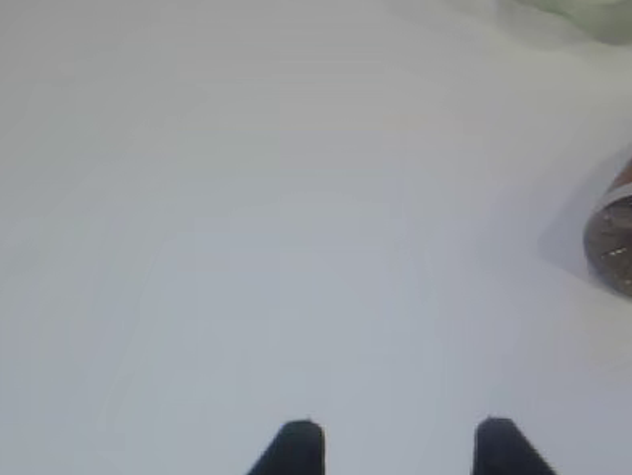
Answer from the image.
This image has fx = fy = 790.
Q: Please determine how far apart the surface at (x=526, y=197) and the surface at (x=254, y=435) are.
A: 19.7 cm
Q: Is the distance from the camera to the surface at (x=341, y=322) greater than the distance to the surface at (x=327, y=102)?
A: Nope
Q: The surface at (x=526, y=197) — depth?
A: 43.4 cm
Q: Farther one, the surface at (x=578, y=313) or the surface at (x=505, y=94)?
A: The surface at (x=505, y=94)
Q: what is distance of the surface at (x=254, y=435) to the camera
A: 36.3 cm
Q: From this vantage point, how far off is the surface at (x=309, y=261)?
A: 42.3 cm
Q: Estimate the true distance between the surface at (x=341, y=322) and the surface at (x=505, y=94).
A: 19.3 cm
